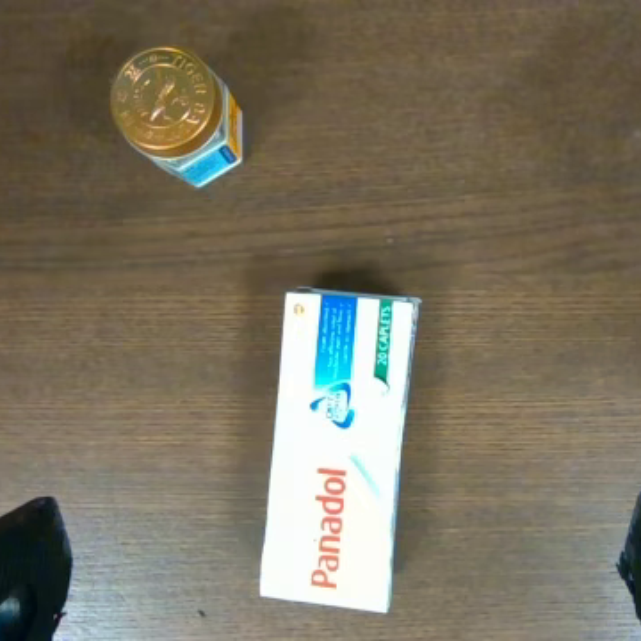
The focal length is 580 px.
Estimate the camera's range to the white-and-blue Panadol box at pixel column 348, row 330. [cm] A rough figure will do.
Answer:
Its depth is about 22 centimeters.
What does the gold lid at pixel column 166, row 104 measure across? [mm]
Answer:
Around 40 millimeters, I'd say.
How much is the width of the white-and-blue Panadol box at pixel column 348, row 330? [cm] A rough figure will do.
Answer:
I'd say 5 centimeters.
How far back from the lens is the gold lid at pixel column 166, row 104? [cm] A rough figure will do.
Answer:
The camera is 21 centimeters from the gold lid at pixel column 166, row 104.
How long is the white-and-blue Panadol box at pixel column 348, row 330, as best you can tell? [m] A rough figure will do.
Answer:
close to 0.12 meters
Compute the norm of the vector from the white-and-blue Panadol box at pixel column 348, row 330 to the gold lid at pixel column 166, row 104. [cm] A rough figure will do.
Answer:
approx 11 centimeters
